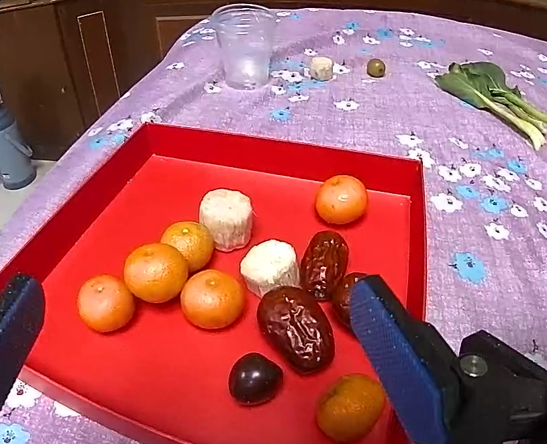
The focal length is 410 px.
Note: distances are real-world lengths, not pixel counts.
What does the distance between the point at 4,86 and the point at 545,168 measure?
71.13 inches

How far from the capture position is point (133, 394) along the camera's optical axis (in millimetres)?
193

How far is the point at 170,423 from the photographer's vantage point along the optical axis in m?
0.183

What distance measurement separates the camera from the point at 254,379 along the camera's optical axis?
181 millimetres

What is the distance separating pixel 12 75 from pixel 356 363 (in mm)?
1700

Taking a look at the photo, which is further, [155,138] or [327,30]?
[327,30]

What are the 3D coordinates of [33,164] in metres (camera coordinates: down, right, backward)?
(-0.224, -1.014, -1.528)

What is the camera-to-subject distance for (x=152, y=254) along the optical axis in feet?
0.717

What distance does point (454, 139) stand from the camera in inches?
14.82

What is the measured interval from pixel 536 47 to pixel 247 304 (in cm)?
73.0

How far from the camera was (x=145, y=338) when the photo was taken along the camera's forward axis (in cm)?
21.9

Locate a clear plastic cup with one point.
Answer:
(245, 47)

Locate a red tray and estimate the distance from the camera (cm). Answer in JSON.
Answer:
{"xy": [173, 382], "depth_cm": 20.0}

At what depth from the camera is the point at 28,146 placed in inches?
57.47

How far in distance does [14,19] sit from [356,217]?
59.86 inches

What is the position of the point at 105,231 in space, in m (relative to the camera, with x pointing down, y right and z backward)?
(0.009, -0.120, -0.280)

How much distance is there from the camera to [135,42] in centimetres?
137.8

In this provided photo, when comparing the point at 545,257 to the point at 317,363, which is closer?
the point at 317,363

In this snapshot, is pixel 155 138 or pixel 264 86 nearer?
pixel 155 138

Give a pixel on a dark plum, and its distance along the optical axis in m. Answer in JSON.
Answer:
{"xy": [255, 379], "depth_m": 0.181}
